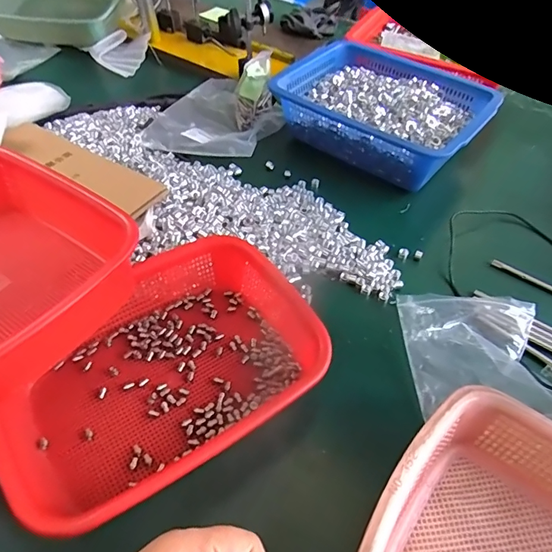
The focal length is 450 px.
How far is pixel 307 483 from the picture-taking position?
0.414 m

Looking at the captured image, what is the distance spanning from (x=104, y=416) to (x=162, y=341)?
94 mm

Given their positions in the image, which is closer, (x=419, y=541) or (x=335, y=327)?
(x=419, y=541)

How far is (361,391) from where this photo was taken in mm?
465

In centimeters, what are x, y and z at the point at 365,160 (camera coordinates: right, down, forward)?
(13.8, -17.7, 69.1)

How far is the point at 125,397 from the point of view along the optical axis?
0.440 meters

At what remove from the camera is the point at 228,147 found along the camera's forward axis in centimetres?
70.3

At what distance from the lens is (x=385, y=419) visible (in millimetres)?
444

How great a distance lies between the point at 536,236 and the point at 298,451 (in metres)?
0.470

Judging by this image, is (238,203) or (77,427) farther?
(238,203)

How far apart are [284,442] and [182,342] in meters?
0.149

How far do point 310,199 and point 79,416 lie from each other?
0.415 m

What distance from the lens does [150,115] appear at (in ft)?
2.534

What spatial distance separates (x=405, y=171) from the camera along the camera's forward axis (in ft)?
2.172

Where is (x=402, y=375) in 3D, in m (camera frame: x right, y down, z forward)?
(0.134, 0.105, 0.475)

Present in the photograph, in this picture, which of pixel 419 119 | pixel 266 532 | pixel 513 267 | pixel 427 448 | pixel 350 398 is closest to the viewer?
pixel 427 448

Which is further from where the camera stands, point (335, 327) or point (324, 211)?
point (324, 211)

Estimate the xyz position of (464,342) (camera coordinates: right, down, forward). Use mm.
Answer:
(204, 72, 486)

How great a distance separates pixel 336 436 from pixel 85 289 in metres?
0.267

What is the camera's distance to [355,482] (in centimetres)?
40.7

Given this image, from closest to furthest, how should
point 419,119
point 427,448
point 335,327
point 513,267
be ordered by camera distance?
point 427,448 < point 335,327 < point 513,267 < point 419,119

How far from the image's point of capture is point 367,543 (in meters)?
0.305

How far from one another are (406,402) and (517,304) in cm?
17.4
